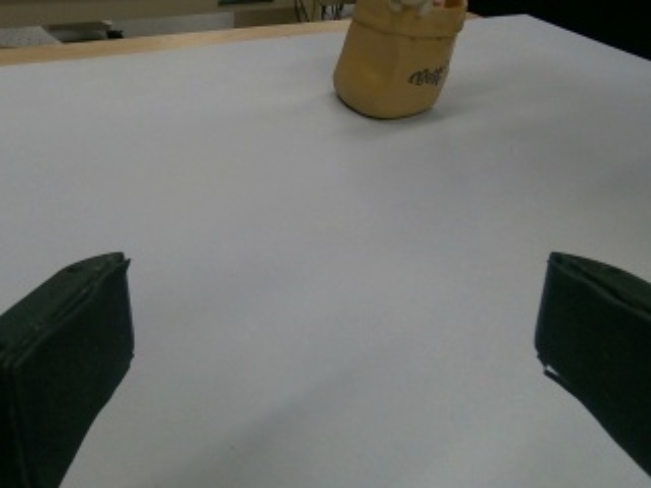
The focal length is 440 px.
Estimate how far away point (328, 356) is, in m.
0.167
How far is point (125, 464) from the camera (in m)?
0.131
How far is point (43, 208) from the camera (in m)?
0.215
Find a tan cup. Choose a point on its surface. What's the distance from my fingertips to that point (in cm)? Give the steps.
Where the fingertips would meet: at (325, 269), depth ≈ 11.2 cm
Tan cup: at (397, 49), depth ≈ 29.2 cm
Ahead = object depth − fingertip depth = 29.2 − 11.2 = 18.0 cm
Right of the fingertips ≈ 6.5 cm
Down from the fingertips ≈ -13.5 cm
Straight-line distance = √(ahead² + right² + down²) = √(18.0² + 6.5² + (-13.5)²) = 23.4 cm
